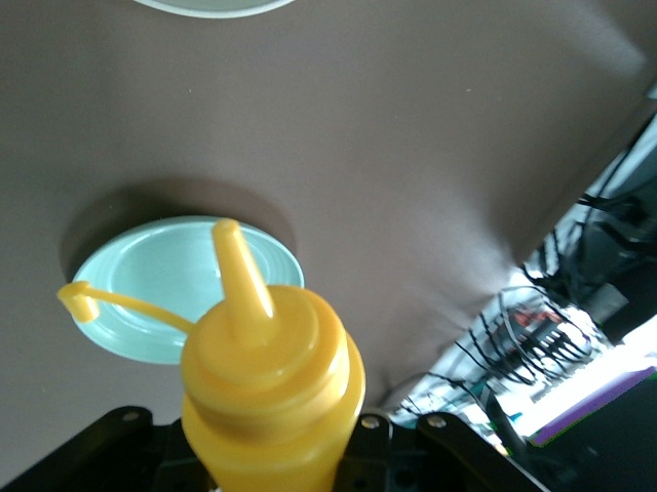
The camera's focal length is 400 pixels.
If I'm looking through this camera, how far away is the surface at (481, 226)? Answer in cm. Depth: 45.3 cm.
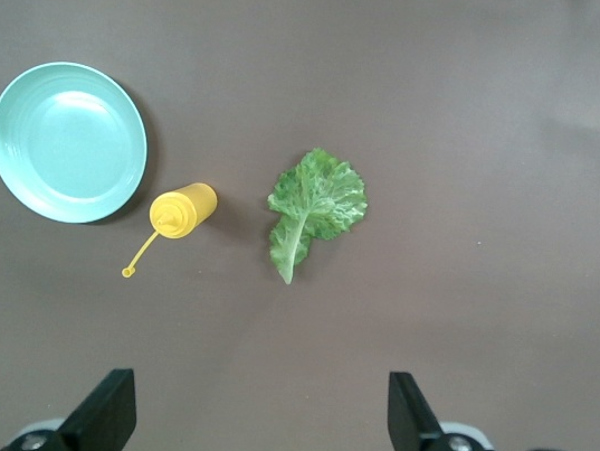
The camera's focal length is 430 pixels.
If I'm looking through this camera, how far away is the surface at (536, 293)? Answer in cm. Depth: 59.6 cm.
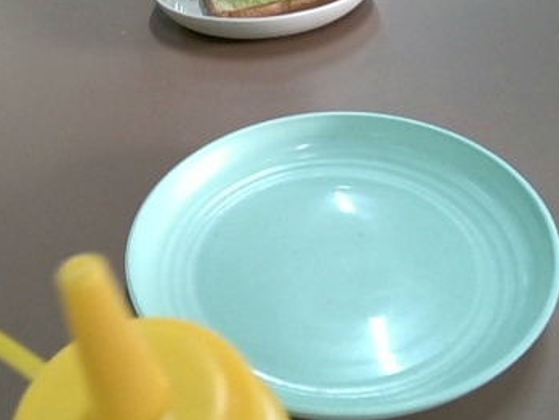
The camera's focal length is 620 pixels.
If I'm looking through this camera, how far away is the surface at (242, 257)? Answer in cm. Depth: 31.5 cm.
